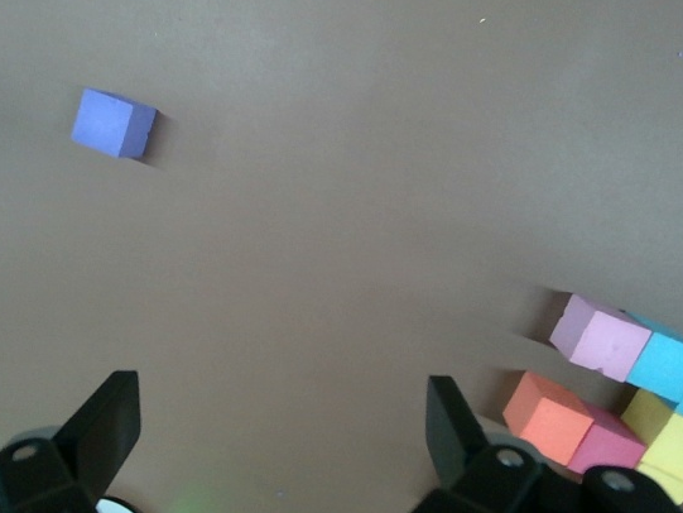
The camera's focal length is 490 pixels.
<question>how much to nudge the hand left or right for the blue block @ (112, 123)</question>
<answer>Left 20.8 cm</answer>
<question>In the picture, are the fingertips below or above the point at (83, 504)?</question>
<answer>Above</answer>
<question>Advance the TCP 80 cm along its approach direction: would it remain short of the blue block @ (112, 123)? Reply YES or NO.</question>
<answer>NO</answer>
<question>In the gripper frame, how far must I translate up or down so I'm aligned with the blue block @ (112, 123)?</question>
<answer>Up 13.1 cm</answer>
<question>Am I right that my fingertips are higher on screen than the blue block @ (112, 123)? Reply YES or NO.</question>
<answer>NO</answer>
